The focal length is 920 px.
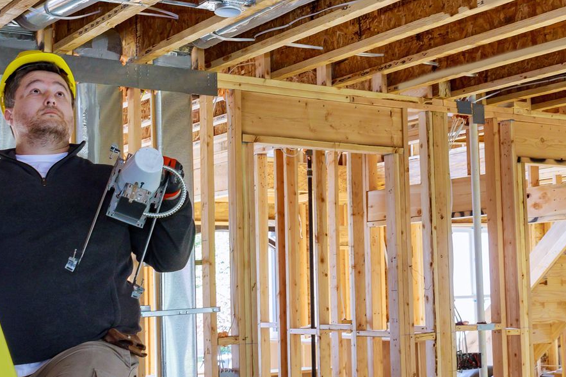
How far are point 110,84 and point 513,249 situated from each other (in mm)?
2623

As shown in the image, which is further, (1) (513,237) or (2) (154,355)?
(1) (513,237)

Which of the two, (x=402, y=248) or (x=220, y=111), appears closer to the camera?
(x=402, y=248)

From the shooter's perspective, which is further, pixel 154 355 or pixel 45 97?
pixel 154 355

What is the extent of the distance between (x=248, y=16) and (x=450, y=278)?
207 cm

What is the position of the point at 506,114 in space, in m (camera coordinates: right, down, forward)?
(1.32, -0.44, 5.46)

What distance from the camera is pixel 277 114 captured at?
4.61 meters

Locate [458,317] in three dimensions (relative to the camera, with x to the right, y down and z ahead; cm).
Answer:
(157, 116, 823)

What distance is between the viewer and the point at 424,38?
447cm

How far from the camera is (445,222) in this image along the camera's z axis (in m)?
5.03

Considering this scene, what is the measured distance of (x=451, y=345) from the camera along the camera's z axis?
5038 mm

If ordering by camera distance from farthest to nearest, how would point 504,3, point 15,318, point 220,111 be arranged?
point 220,111, point 504,3, point 15,318

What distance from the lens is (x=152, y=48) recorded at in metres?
4.08

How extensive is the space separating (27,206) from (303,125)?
2.42 meters

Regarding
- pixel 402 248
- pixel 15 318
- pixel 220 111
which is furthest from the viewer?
pixel 220 111

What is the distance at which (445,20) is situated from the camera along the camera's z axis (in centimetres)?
376

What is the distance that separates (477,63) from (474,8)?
953 mm

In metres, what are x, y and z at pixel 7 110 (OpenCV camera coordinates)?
(-0.84, -0.24, 2.79)

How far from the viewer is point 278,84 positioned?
15.1 feet

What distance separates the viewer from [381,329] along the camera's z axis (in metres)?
6.84

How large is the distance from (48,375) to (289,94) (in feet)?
9.01

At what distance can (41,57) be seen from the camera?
274cm

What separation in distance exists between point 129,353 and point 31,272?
1.06 ft
